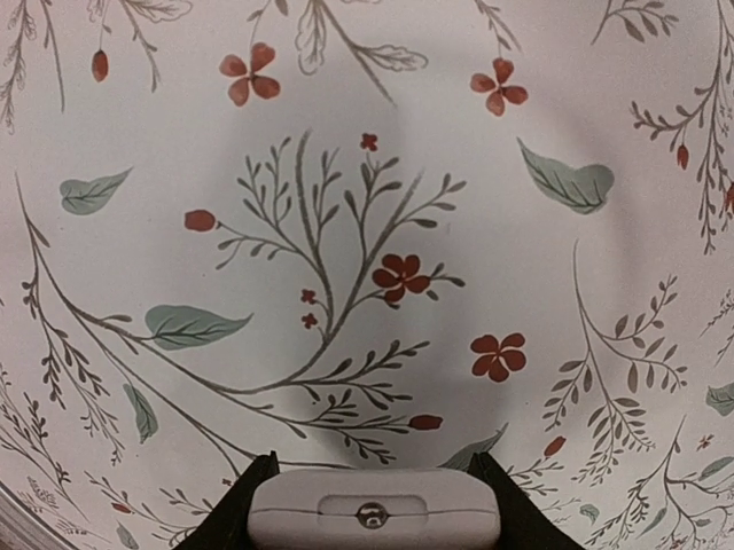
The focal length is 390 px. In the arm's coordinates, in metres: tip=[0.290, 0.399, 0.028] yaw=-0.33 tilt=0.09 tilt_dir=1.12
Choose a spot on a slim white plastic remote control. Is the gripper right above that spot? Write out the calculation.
Slim white plastic remote control: at (437, 509)
Where the gripper would land: (372, 431)
Gap right in the picture ≈ 0.011 m
Gap up in the picture ≈ 0.020 m (as if seen from straight overhead; perspective puts the point's pixel below the landing spot)
Picture right, in the arm's axes = (cos(yaw), sin(yaw)) = (cos(-0.33), sin(-0.33)) = (0.946, -0.324)
Picture up, in the arm's axes = (-sin(yaw), cos(yaw)) = (0.324, 0.946)
Move = gap right × picture right + gap up × picture up = 0.011 × (0.946, -0.324) + 0.020 × (0.324, 0.946) = (0.017, 0.015) m
Target = tip + move = (0.290, 0.399) + (0.017, 0.015) = (0.307, 0.414) m
Distance to move = √(0.017² + 0.015²) = 0.023 m
Lined up (within 0.02 m)? 0.023 ≥ 0.02, so no
